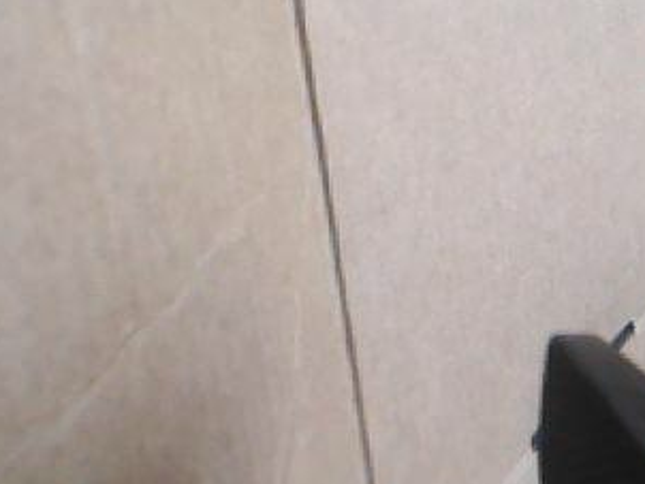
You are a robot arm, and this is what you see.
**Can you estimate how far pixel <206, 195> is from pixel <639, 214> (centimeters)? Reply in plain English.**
Approximately 16.5 cm.

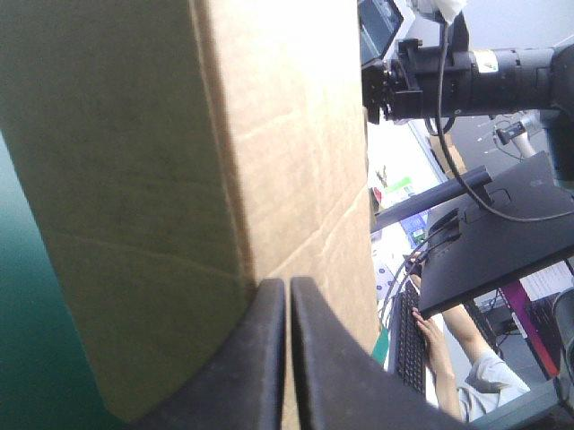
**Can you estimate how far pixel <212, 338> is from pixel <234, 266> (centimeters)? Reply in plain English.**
Approximately 2.8 cm.

